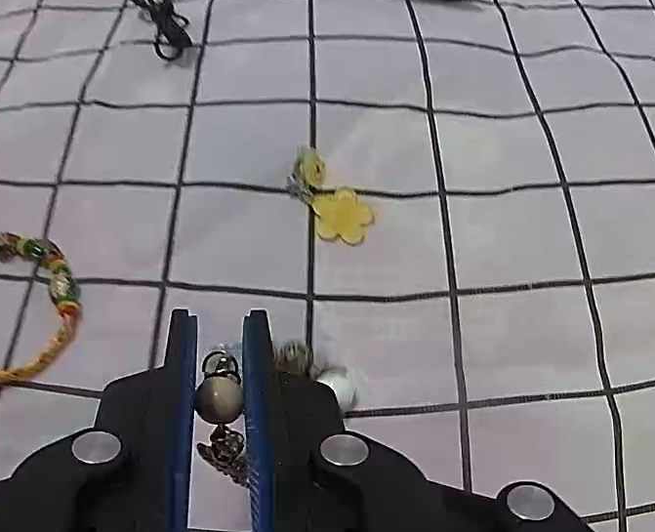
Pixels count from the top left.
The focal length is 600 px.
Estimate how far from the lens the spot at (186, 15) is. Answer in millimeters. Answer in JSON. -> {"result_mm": 254}
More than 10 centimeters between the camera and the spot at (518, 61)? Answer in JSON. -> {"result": true}
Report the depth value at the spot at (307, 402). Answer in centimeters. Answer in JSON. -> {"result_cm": 9.3}
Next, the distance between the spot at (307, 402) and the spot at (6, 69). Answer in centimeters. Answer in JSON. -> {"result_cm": 23.1}
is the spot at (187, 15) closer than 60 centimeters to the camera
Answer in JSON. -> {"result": true}
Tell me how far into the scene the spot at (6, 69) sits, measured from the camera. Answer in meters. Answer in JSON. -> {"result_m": 0.236}
